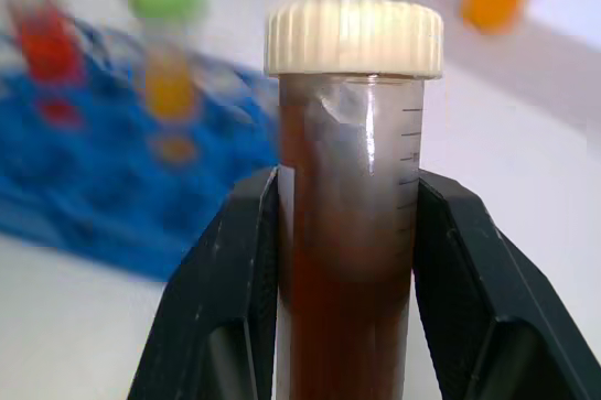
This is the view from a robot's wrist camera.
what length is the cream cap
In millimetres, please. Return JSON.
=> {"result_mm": 32}
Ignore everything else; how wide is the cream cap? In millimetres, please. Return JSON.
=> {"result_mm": 12}
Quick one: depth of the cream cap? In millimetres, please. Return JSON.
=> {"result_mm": 74}
